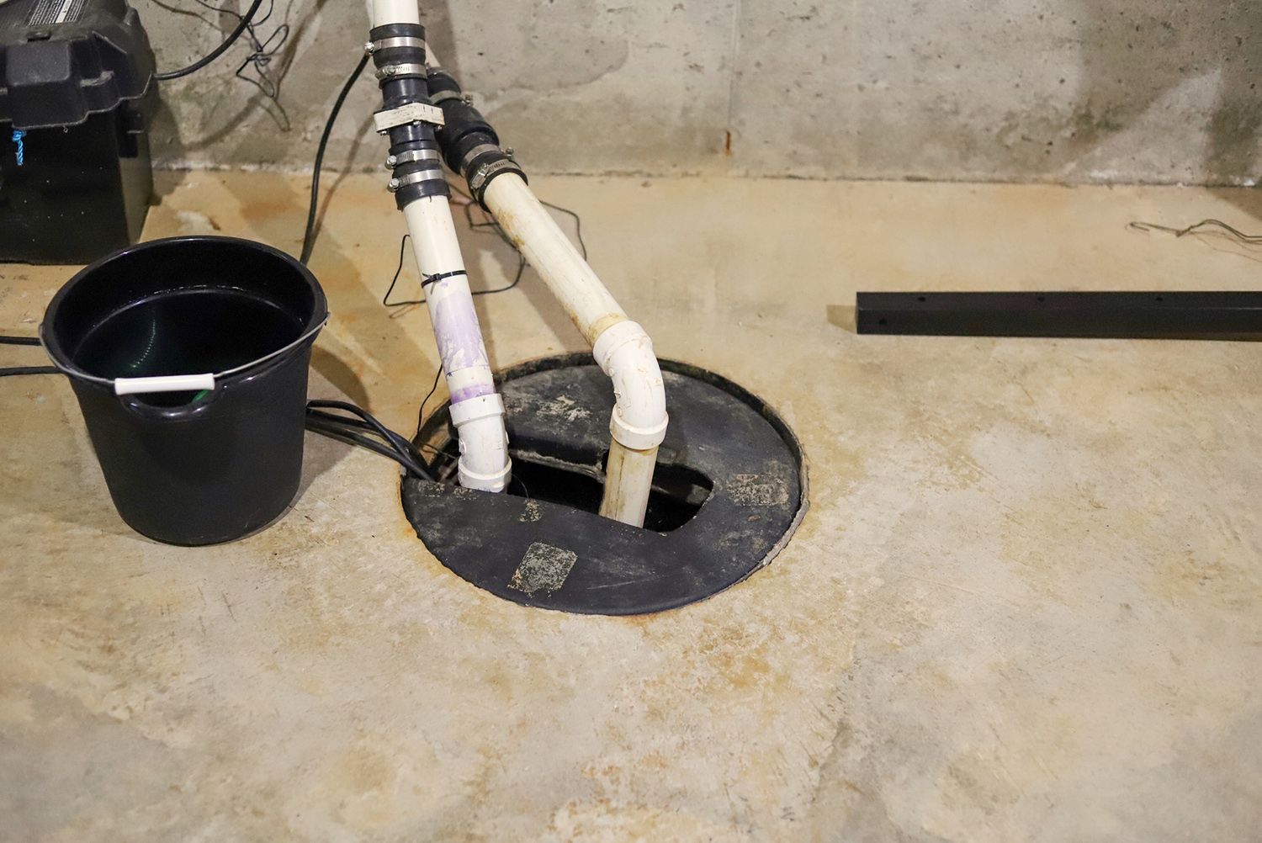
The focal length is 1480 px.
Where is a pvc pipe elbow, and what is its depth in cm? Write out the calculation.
Pixel: (633, 385)
Edges: (618, 322), (646, 449)
Span in pixels = sqrt((646 - 618)^2 + (449 - 322)^2) = 130 px
True span ≈ 14.0 cm
Depth = focal length * true span / span in pixels = 1480 * 14.0 / 130 = 159.4 cm
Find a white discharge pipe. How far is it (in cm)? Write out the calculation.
Pixel: (605, 340)
Edges: (514, 173), (643, 524)
Span in pixels = sqrt((643 - 514)^2 + (524 - 173)^2) = 374 px
True span ≈ 41.3 cm
Depth = focal length * true span / span in pixels = 1480 * 41.3 / 374 = 163.4 cm
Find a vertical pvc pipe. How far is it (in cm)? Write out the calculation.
Pixel: (459, 347)
Edges: (424, 198), (495, 491)
Span in pixels = sqrt((495 - 424)^2 + (491 - 198)^2) = 301 px
True span ≈ 33.3 cm
Depth = focal length * true span / span in pixels = 1480 * 33.3 / 301 = 163.7 cm
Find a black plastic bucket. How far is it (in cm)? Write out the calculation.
Pixel: (187, 336)
Edges: (172, 237), (214, 543)
Span in pixels = sqrt((214 - 172)^2 + (543 - 237)^2) = 309 px
True span ≈ 32.0 cm
Depth = focal length * true span / span in pixels = 1480 * 32.0 / 309 = 153.3 cm
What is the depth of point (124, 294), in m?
1.571
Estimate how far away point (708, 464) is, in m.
1.706
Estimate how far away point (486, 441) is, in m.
1.629
